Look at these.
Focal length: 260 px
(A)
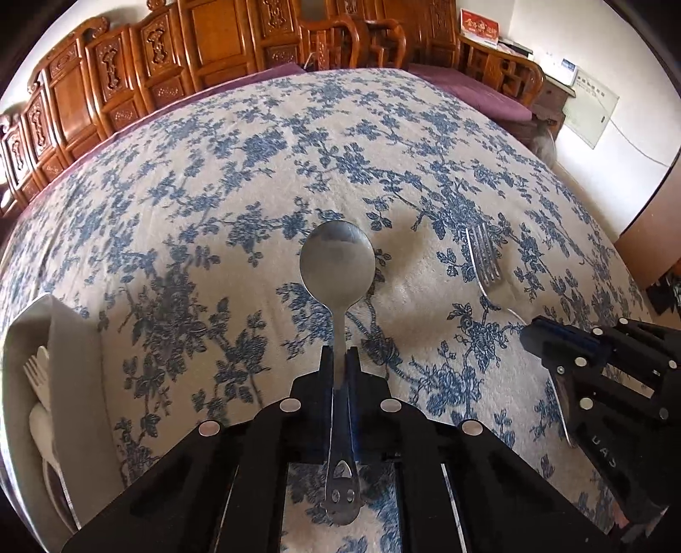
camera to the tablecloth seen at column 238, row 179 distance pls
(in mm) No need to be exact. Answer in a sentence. Its depth is about 209 millimetres.
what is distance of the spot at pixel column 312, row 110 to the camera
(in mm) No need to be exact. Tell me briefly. 281 millimetres or so.
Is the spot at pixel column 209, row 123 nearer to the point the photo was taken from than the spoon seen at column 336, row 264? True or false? false
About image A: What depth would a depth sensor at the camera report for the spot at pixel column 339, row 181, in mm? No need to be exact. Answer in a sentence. It's 205 millimetres away.
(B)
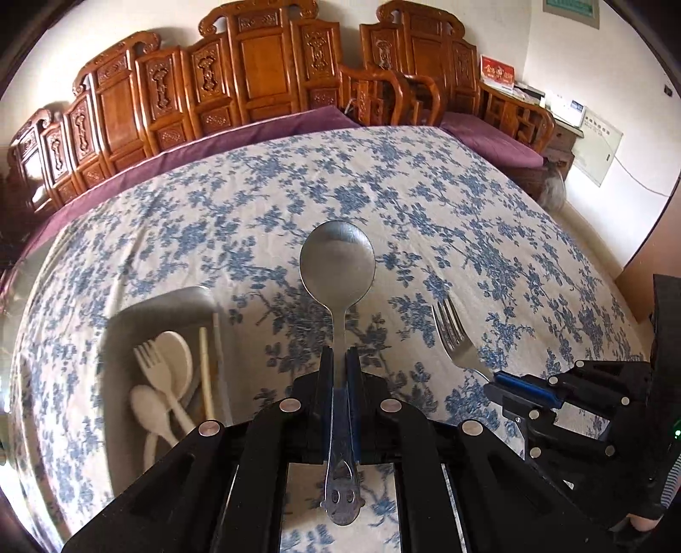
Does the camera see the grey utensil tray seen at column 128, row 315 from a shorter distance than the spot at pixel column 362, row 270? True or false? false
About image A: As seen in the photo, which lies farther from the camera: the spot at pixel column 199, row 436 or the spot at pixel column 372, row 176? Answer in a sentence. The spot at pixel column 372, row 176 is further.
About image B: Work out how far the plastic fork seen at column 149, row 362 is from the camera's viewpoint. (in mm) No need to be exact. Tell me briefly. 186 millimetres or so.
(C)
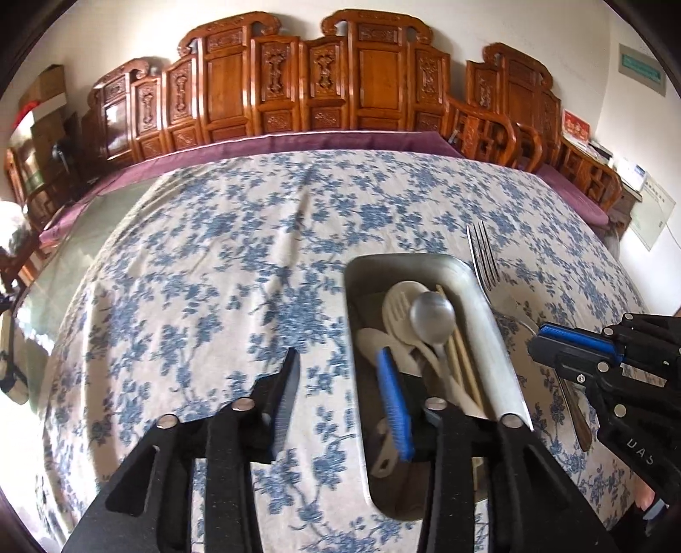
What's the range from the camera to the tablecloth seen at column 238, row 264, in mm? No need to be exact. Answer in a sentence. That's 300 millimetres.
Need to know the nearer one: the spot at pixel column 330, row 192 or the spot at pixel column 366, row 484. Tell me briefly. Going with the spot at pixel column 366, row 484.
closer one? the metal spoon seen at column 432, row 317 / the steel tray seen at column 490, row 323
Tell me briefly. the steel tray
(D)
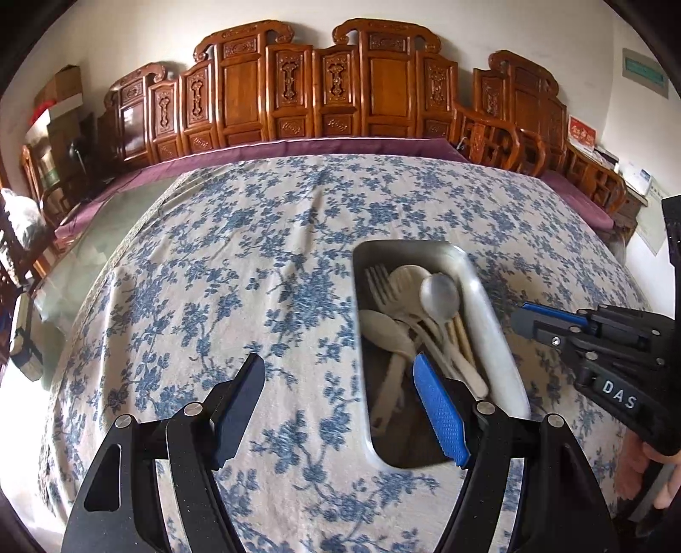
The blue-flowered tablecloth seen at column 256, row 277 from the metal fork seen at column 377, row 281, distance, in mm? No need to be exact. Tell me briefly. About 144 millimetres apart.
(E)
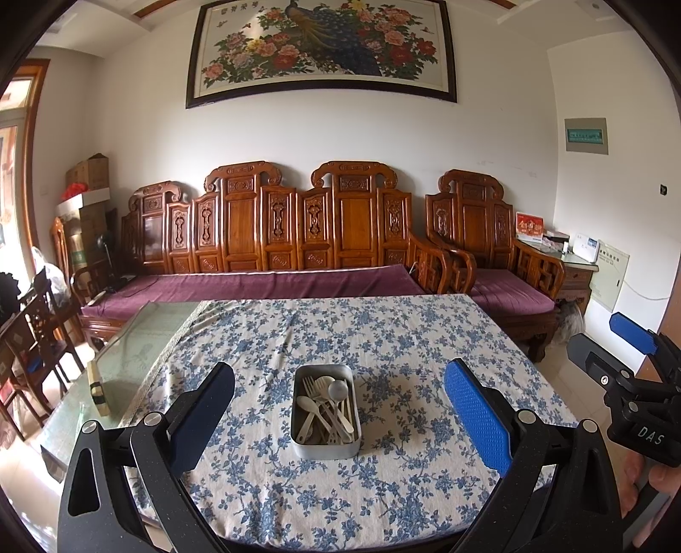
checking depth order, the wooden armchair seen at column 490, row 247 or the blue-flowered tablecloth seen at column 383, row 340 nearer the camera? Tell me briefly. Looks like the blue-flowered tablecloth.
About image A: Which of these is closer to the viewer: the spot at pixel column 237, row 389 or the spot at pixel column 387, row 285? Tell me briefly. Should be the spot at pixel column 237, row 389.
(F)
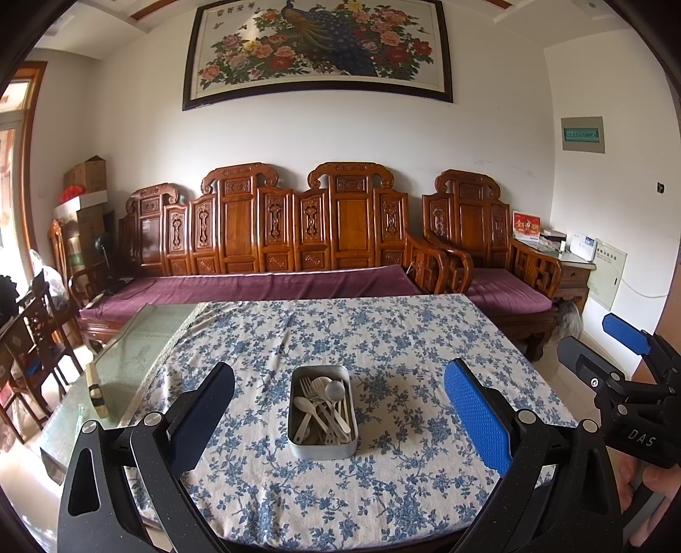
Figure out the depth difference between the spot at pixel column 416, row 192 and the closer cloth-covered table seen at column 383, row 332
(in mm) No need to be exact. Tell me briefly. Something like 793 millimetres.
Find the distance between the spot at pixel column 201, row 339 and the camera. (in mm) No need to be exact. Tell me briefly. Close to 719 millimetres.
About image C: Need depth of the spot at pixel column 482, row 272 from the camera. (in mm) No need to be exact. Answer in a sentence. The depth is 296 millimetres.
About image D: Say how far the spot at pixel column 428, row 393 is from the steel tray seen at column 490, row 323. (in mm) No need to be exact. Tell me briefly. About 139 millimetres apart.
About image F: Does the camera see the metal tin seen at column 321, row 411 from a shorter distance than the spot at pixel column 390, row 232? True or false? true
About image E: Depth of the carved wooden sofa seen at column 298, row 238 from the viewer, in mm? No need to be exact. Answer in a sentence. I'd estimate 1536 millimetres.
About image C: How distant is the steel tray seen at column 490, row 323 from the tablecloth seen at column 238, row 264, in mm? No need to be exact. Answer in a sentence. The distance is about 276 millimetres.
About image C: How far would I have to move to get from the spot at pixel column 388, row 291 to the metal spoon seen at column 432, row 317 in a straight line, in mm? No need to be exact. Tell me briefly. approx 58 millimetres
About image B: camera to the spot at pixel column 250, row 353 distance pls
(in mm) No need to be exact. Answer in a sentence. Its depth is about 219 millimetres.
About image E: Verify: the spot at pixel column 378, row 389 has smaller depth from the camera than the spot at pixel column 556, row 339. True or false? true
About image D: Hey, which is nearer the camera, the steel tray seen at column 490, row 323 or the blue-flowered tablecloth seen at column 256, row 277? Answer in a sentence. The steel tray is the nearer one.
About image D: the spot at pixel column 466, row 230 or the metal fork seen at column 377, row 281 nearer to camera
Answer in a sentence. The metal fork seen at column 377, row 281 is closest.
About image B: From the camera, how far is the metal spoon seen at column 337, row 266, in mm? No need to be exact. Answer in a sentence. I'd say 144 millimetres.
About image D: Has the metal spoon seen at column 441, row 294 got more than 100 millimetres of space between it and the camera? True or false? true
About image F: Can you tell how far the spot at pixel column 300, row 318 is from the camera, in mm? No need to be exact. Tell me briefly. Roughly 845 millimetres.
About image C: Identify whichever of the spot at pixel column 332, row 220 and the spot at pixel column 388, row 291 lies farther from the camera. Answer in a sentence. That's the spot at pixel column 332, row 220.
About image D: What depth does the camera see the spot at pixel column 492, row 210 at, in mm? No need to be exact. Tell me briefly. Approximately 424 millimetres.
